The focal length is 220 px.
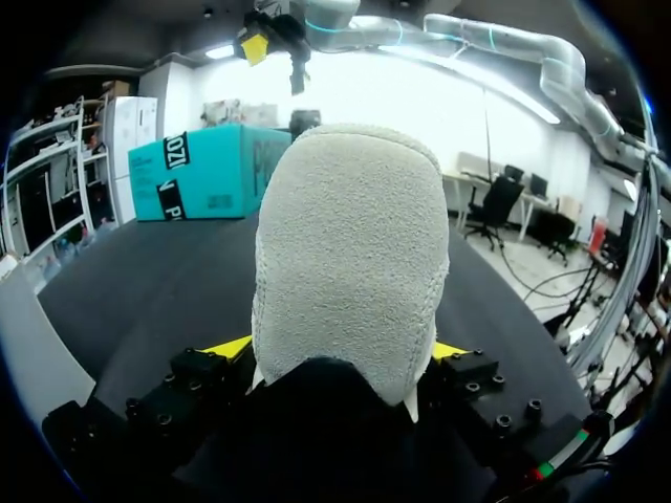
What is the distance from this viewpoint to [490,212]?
82.43 inches

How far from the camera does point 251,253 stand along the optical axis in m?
0.244

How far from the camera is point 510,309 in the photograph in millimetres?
176

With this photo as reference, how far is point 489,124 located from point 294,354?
411.9 cm

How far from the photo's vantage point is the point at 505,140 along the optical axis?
255.6 cm

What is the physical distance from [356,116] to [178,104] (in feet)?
9.092

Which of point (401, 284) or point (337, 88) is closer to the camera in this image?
point (401, 284)

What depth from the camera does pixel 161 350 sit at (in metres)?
0.110

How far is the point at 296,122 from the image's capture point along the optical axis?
2.326 meters

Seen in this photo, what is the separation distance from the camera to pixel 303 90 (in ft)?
0.800

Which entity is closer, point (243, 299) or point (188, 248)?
point (243, 299)

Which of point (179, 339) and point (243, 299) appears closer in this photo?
point (179, 339)

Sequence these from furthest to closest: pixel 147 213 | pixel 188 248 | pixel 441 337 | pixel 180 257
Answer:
pixel 147 213 → pixel 188 248 → pixel 180 257 → pixel 441 337

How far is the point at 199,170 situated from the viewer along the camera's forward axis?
0.294m

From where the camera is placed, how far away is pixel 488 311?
175mm

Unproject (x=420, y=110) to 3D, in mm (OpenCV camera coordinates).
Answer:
(1225, -2107, 2505)

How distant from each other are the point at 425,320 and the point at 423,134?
3.398 metres

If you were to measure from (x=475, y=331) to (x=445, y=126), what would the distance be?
11.460ft

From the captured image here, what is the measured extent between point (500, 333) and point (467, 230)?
298.9 centimetres

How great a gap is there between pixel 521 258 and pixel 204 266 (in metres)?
3.252

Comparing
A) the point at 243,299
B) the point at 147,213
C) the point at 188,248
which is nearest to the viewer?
the point at 243,299

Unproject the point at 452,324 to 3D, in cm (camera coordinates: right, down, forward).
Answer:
(9.7, 5.6, 16.1)

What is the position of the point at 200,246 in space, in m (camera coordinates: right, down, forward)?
(-0.174, -0.013, 0.248)
